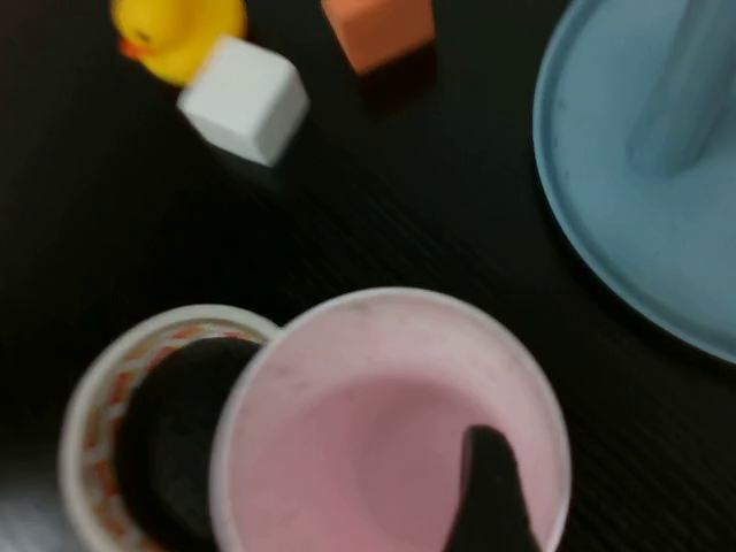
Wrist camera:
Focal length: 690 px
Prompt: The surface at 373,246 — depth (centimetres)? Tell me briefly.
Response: In camera coordinates, the surface at 373,246 has a depth of 26.1 cm.

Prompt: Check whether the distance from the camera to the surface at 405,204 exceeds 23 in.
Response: Nope

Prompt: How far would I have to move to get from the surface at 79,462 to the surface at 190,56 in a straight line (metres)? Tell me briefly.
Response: The distance of the surface at 79,462 from the surface at 190,56 is about 0.170 m.

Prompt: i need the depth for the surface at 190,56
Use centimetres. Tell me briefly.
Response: Measured from the camera, the surface at 190,56 is 29.8 cm away.

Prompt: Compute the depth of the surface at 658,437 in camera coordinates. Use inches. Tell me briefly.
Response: From where the picture was taken, the surface at 658,437 is about 8.7 in away.

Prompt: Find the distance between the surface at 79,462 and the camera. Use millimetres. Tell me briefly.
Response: The range from the camera to the surface at 79,462 is 243 mm.

